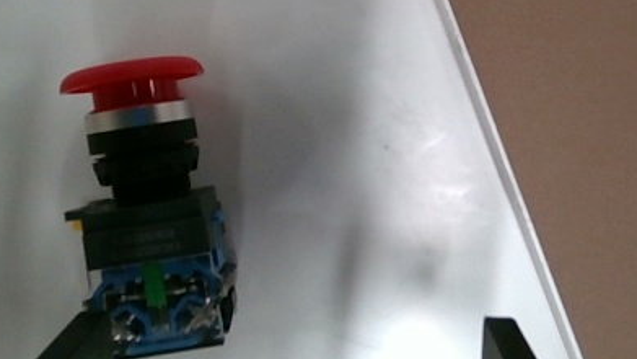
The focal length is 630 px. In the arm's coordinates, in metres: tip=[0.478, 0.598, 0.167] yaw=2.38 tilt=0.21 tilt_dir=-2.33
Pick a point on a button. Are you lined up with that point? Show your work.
Button: pixel (150, 208)
Going straight down, the gripper lands at: (309, 302)
Error right in the picture ≈ -0.041 m
Error up in the picture ≈ 0.033 m
Picture right, in the arm's axes = (cos(yaw), sin(yaw)) = (cos(2.38), sin(2.38)) = (-0.724, 0.690)
Picture up, in the arm's axes = (-sin(yaw), cos(yaw)) = (-0.690, -0.724)
Move = error right × picture right + error up × picture up = -0.041 × (-0.724, 0.690) + 0.033 × (-0.690, -0.724) = (0.007, -0.052) m
Target = tip + move = (0.478, 0.598) + (0.007, -0.052) = (0.485, 0.546) m
Distance to move = √(0.007² + (-0.052)²) = 0.052 m
Lined up (within 0.02 m)? 0.052 ≥ 0.02, so no
